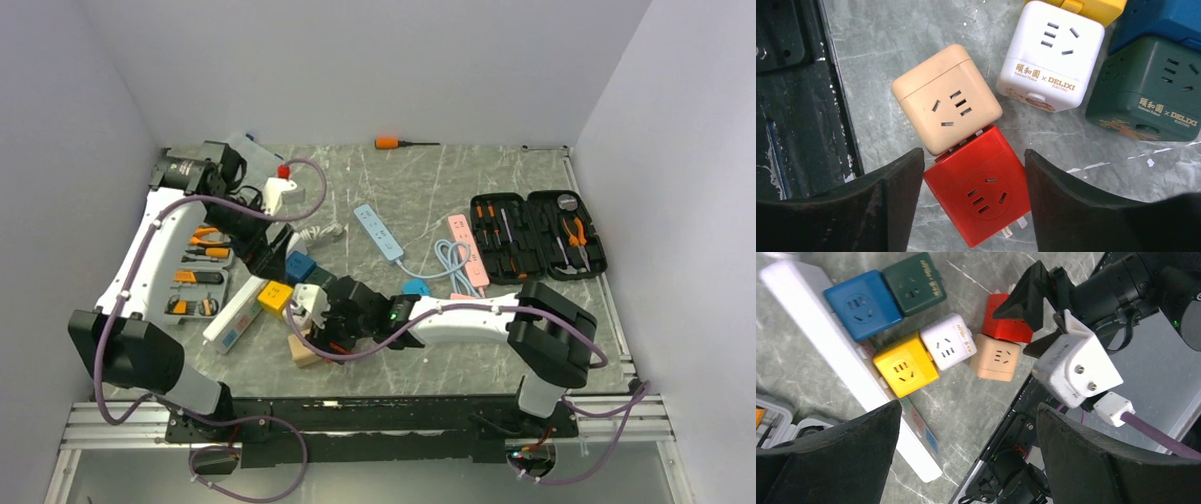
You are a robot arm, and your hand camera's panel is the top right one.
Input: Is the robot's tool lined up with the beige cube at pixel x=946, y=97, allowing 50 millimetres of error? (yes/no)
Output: yes
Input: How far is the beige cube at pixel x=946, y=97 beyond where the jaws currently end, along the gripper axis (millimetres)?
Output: around 25 millimetres
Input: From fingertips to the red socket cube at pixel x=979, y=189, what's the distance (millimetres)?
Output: around 23 millimetres
